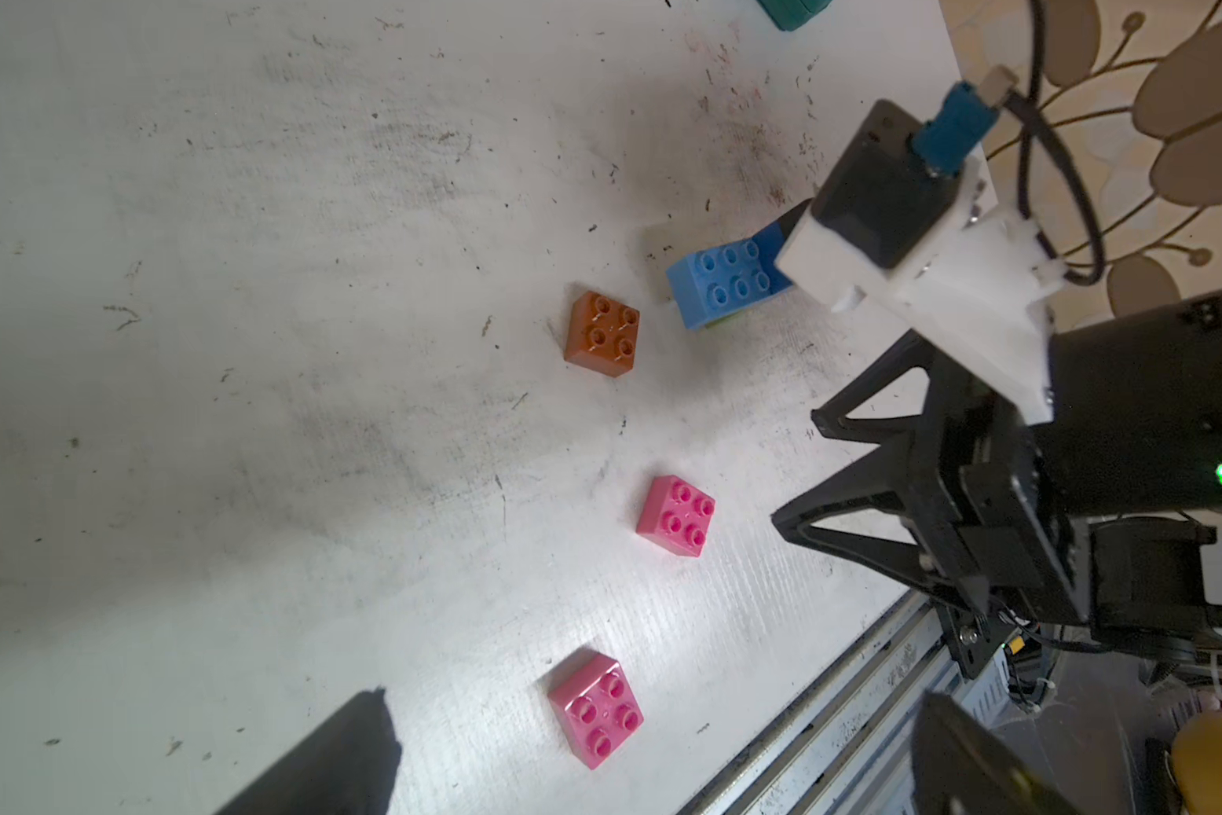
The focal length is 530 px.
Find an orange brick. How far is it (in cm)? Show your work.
Position in the image: (602, 334)
Endpoints: (567, 328), (637, 340)
Size in pixels = sqrt((637 - 567)^2 + (340 - 328)^2) = 71 px
Real size: about 3.6 cm
Depth = focal length * real size / size in pixels = 530 * 3.6 / 71 = 26.9 cm
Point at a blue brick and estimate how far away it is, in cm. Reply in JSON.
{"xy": [725, 279], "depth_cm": 26.4}
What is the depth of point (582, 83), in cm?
30.5
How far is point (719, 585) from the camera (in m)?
0.308
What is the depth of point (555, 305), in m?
0.277
